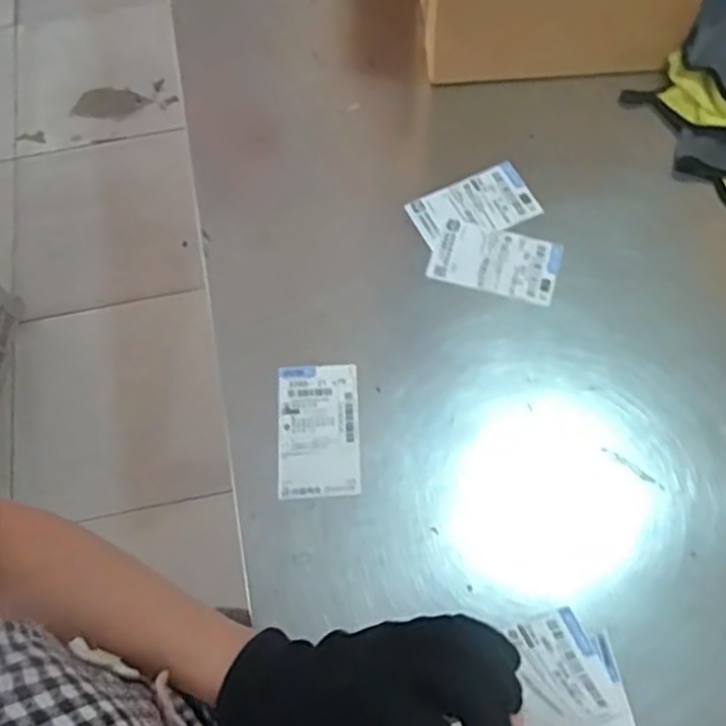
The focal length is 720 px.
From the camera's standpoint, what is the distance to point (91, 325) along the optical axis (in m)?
1.605

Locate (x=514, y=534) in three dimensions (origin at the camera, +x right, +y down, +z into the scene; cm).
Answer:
(13.7, 15.5, 65.4)

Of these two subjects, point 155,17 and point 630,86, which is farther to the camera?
point 155,17

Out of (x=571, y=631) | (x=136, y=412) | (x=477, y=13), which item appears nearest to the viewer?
(x=571, y=631)

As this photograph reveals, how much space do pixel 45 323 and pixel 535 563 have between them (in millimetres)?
1308

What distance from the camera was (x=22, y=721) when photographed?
0.870 ft

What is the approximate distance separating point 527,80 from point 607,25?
10.2 cm

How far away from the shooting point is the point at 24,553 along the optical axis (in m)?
0.408

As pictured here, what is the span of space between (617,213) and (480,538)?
1.278ft

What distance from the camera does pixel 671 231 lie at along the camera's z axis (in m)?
0.782

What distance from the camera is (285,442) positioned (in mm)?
684

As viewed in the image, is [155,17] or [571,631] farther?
[155,17]

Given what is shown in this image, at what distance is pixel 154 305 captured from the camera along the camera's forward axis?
162.9cm

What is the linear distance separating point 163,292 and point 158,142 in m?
0.418

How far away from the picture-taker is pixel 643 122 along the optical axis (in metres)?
0.819

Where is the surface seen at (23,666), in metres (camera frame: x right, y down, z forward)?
(-0.134, 0.119, 0.284)

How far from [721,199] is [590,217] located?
0.143m

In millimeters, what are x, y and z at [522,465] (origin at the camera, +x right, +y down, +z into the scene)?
(151, 97, 681)

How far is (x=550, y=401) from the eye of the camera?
70.3 centimetres

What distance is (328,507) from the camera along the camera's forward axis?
66.7cm

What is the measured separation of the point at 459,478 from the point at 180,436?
3.093 ft

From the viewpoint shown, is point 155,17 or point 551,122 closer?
point 551,122

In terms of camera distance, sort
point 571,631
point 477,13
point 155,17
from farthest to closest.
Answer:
point 155,17
point 477,13
point 571,631
